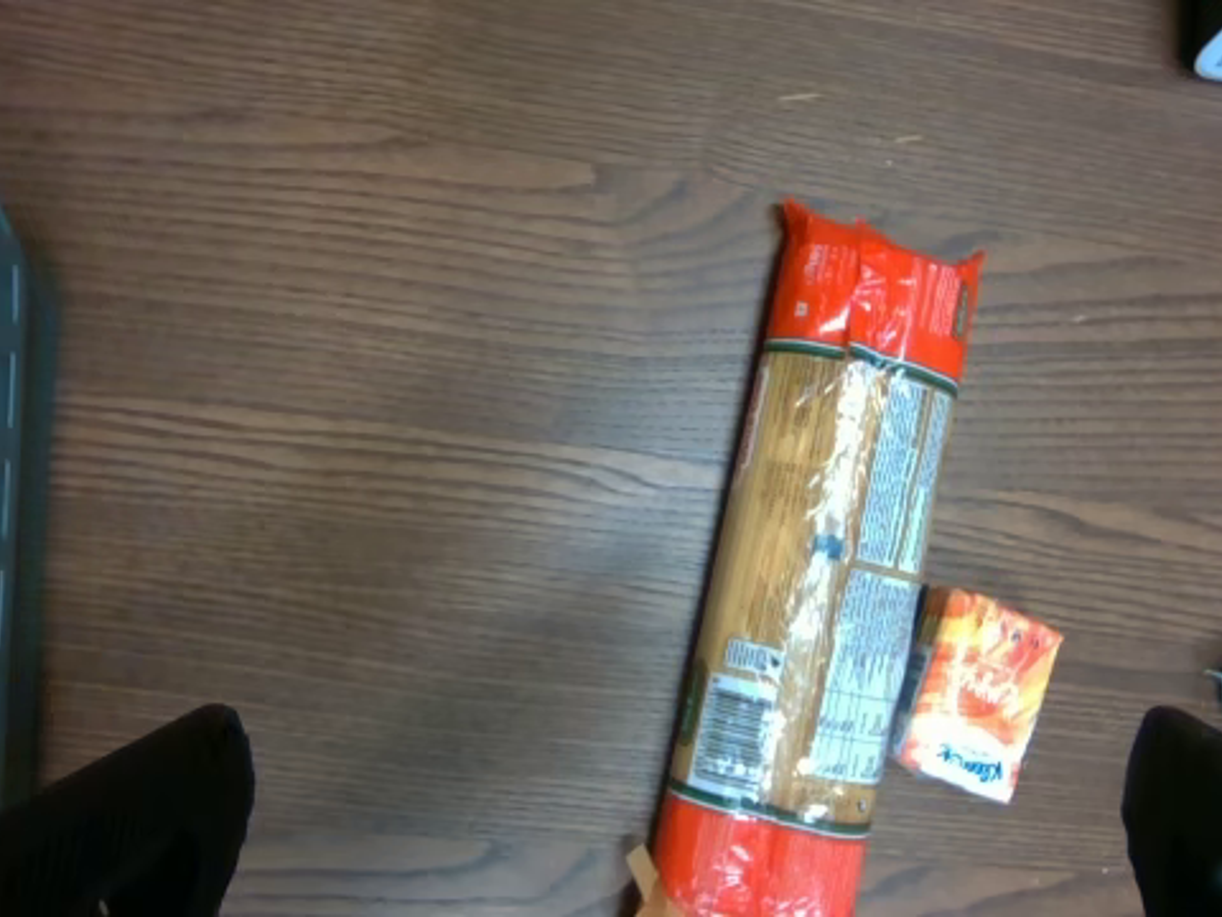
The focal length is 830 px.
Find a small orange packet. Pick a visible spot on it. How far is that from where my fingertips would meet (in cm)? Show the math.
Where the fingertips would meet: at (670, 754), depth ≈ 9.5 cm
Small orange packet: at (986, 650), depth ≈ 33.3 cm
Forward = object depth - fingertip depth = 33.3 - 9.5 = 23.8 cm
Right of the fingertips ≈ 12.5 cm
Down from the fingertips ≈ 4.3 cm
Distance = √(forward² + right² + down²) = √(23.8² + 12.5² + 4.3²) = 27.2 cm
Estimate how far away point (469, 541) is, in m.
0.340
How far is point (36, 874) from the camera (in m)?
0.060
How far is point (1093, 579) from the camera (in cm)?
37.1
